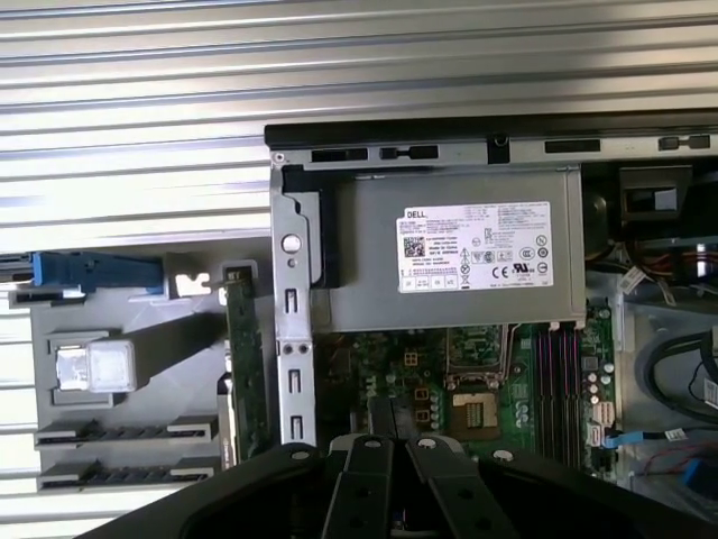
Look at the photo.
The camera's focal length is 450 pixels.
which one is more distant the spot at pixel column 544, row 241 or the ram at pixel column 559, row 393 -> the ram at pixel column 559, row 393
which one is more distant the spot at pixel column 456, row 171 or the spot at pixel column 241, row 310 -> the spot at pixel column 241, row 310
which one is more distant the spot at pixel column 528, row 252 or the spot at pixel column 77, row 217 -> the spot at pixel column 77, row 217
